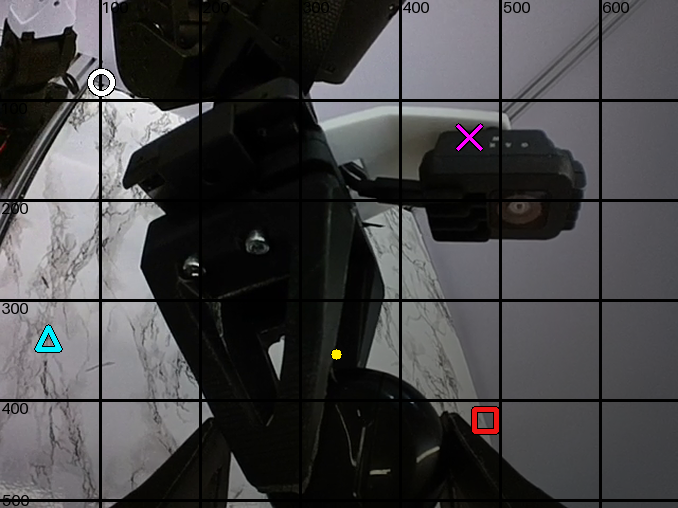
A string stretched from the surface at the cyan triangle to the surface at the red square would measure 65.3 centimeters.
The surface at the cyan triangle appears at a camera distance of 24.6 centimeters.
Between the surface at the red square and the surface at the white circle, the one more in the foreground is the surface at the white circle.
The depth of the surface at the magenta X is 10.8 centimeters.
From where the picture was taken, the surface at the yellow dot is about 11.5 centimeters away.
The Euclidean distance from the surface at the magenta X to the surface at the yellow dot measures 8.2 centimeters.
